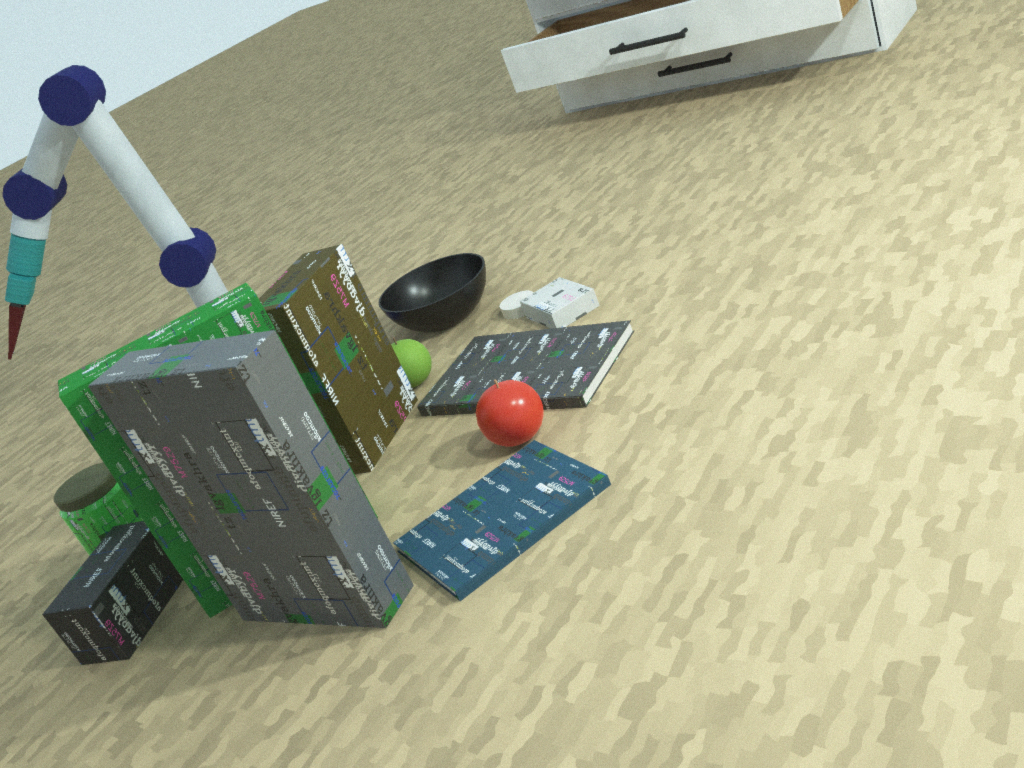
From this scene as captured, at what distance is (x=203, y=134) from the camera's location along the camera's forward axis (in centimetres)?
384.7

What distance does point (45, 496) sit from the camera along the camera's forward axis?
1.49 meters

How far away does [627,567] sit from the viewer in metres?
0.89

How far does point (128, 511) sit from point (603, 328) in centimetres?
59.3

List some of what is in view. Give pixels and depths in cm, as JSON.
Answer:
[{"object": "box", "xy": [559, 303], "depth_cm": 132.9}]

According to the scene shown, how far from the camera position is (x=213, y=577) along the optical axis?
3.426ft

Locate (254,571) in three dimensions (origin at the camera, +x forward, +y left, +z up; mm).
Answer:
(969, 242, -176)

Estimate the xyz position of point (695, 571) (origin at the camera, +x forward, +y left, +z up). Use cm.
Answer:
(85.0, -15.1, -15.5)

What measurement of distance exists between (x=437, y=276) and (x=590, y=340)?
384mm

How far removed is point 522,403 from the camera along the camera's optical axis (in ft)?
3.56

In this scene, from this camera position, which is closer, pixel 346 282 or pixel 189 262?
pixel 346 282

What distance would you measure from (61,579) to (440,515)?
0.53 metres

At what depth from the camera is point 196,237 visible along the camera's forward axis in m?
1.57

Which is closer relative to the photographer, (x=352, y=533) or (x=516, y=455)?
(x=352, y=533)

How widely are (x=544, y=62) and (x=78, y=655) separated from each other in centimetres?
138.3

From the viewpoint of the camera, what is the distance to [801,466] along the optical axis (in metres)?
0.91

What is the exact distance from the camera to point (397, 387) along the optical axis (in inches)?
49.87

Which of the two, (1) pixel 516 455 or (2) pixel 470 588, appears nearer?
(2) pixel 470 588
